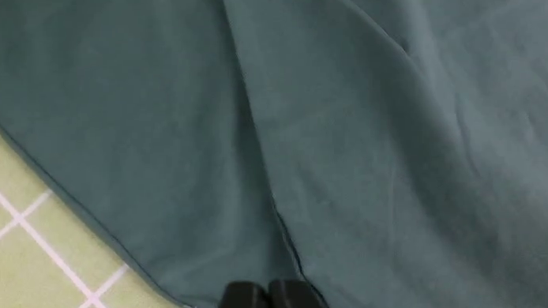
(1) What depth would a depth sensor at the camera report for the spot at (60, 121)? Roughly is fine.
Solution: Roughly 31 cm.
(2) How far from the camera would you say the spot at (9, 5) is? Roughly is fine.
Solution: Roughly 35 cm.
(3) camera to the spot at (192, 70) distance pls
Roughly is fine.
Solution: Roughly 33 cm.
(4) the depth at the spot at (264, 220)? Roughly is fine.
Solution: Roughly 29 cm.
